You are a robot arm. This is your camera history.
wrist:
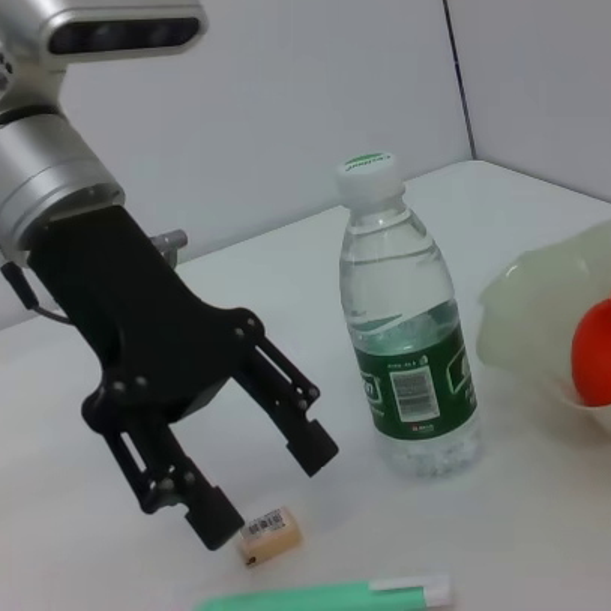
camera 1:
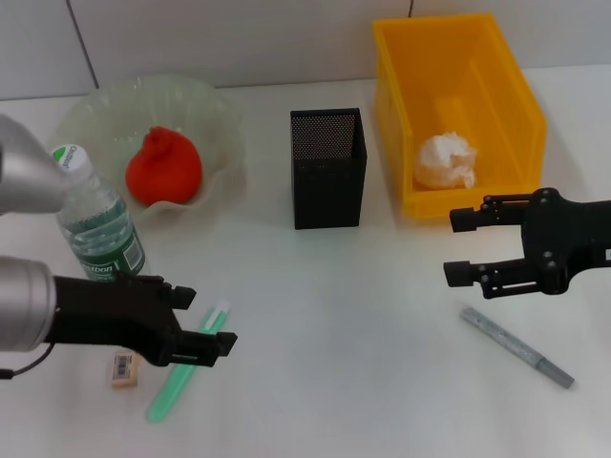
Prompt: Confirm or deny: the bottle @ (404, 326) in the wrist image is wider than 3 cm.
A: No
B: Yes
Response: B: Yes

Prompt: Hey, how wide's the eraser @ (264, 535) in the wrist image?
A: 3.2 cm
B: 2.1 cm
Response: B: 2.1 cm

